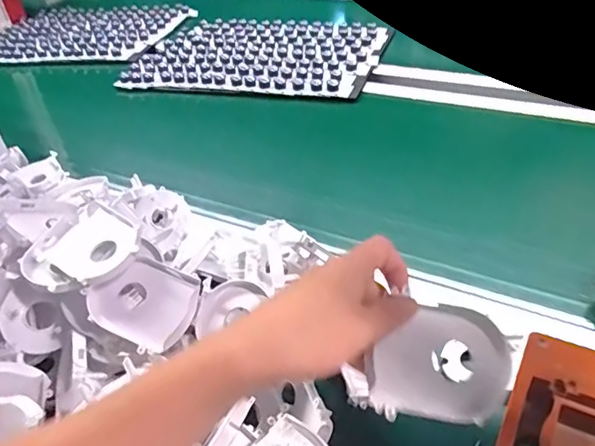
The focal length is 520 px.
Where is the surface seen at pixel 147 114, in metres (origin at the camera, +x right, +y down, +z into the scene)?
(-0.299, -0.217, 1.033)

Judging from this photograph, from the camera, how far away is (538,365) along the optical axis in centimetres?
36.1

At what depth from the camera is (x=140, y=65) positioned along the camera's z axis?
0.99m

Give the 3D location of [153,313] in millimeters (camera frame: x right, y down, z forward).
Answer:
(-115, 72, 414)

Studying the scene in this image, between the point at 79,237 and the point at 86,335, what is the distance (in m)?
0.09

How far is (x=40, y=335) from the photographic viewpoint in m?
0.45

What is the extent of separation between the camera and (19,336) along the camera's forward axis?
1.423 ft

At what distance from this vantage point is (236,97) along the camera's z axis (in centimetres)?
89.2

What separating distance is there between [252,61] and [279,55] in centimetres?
5.2

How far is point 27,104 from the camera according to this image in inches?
48.23

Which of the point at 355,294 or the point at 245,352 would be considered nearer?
the point at 245,352

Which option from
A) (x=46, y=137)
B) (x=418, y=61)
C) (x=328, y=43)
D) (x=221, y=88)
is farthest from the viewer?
(x=418, y=61)

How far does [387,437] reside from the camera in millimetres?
404

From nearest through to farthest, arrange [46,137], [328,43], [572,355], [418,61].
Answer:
[572,355] < [328,43] < [46,137] < [418,61]

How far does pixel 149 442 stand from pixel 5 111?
1.19 meters

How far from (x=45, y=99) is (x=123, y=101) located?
323 mm

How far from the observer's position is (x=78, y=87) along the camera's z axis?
115.9cm

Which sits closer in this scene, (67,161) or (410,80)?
(410,80)

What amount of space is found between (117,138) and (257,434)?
3.350 feet

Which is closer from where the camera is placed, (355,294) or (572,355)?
(355,294)

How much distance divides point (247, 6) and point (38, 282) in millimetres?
1121

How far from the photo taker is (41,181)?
0.68 m

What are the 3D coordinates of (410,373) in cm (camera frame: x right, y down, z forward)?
(6.8, 9.0, 31.1)
